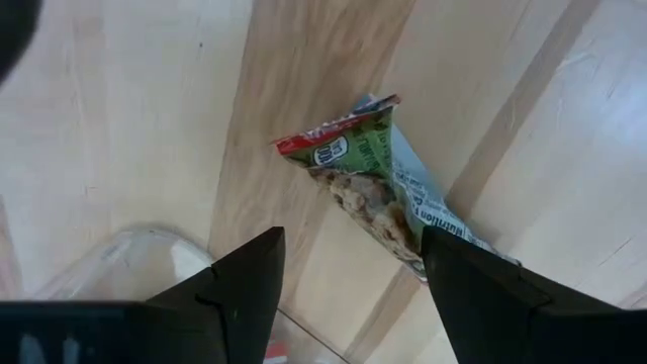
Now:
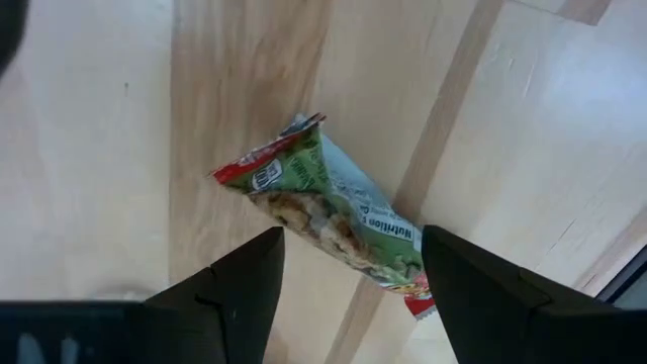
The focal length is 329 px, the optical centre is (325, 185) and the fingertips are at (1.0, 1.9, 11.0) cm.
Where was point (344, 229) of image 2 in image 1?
[399, 217]
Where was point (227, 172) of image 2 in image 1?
[291, 143]
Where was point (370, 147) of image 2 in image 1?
[432, 138]
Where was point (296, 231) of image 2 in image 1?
[350, 213]
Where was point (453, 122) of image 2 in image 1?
[523, 122]
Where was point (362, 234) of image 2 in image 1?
[414, 225]
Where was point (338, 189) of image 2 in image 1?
[396, 176]
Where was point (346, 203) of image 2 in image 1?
[403, 192]
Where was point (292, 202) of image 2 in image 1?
[351, 183]
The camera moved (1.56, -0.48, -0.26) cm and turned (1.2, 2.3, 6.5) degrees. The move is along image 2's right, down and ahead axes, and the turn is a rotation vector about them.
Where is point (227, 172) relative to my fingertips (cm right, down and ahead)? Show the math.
Same point in image 1: (291, 143)
Lens distortion: small
Corrected for the turn = (291, 143) rotated by (-1.2, -2.3, -6.5) degrees = (274, 155)
Parallax in x = 274 - 227 = 47 px
Pixels from centre = 274 - 325 = -51 px
Depth = (focal length * move right - pixels from centre * move ahead) / parallax = (329 * 1.56 - (-51) * (-0.26)) / 47 = (513.24 - 13.26) / 47 = 499.98 / 47 = 10.6 cm
Right of the camera = (x - centre x) * depth / focal length = (227 - 325) * 10.6 / 329 = -3.2 cm
Down from the camera = (y - centre y) * depth / focal length = (172 - 185) * 10.6 / 329 = -0.4 cm
From the fingertips = (right, down, depth) - fingertips = (-3.2, -0.4, 10.6) - (1.0, 1.9, 11.0) = (-4.2, -2.3, -0.4) cm
Between the fingers? no
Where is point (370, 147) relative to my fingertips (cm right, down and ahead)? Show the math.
Same point in image 1: (432, 138)
Lens distortion: small
Corrected for the turn = (432, 138) rotated by (-1.2, -2.3, -6.5) degrees = (412, 135)
Parallax in x = 412 - 370 = 42 px
Pixels from centre = 412 - 325 = 87 px
Depth = (focal length * move right - pixels from centre * move ahead) / parallax = (329 * 1.56 - 87 * (-0.26)) / 42 = (513.24 - (-22.62)) / 42 = 535.86 / 42 = 12.8 cm
Right of the camera = (x - centre x) * depth / focal length = (370 - 325) * 12.8 / 329 = 1.8 cm
Down from the camera = (y - centre y) * depth / focal length = (147 - 185) * 12.8 / 329 = -1.5 cm
From the fingertips = (right, down, depth) - fingertips = (1.8, -1.5, 12.8) - (1.0, 1.9, 11.0) = (0.8, -3.4, 1.8) cm
Between the fingers? no
